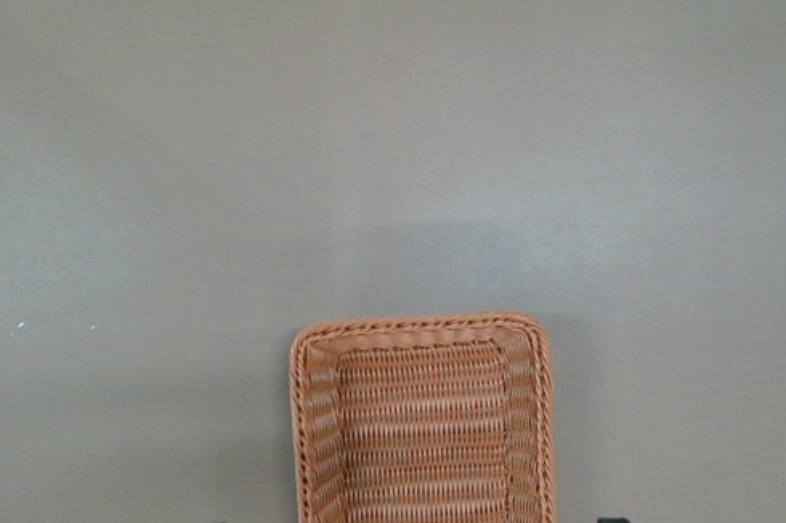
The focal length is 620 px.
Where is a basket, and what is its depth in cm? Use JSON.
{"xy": [422, 416], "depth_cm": 64.6}
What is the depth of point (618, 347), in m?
0.653
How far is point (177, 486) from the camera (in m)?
0.643
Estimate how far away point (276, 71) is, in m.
0.635
